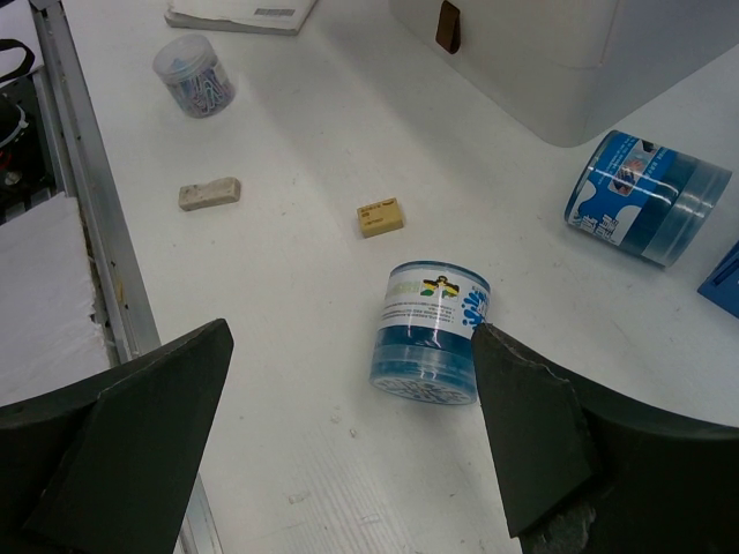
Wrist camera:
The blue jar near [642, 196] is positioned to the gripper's right.
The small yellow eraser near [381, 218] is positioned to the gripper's right.
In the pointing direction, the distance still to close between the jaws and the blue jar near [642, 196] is 0.123m.
